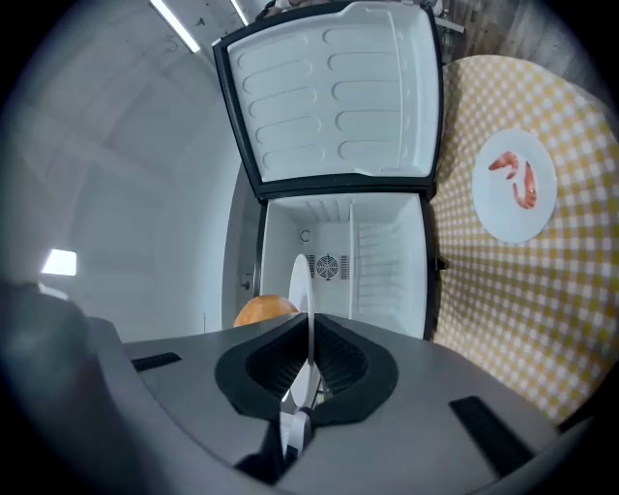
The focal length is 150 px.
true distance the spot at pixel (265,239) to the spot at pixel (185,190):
241 centimetres.
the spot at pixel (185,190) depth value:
178 centimetres.
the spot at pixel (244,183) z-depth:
162 centimetres.
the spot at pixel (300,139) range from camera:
28 centimetres.
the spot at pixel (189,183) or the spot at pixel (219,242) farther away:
The spot at pixel (189,183).
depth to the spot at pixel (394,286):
48 centimetres.
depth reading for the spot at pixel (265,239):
40 centimetres.
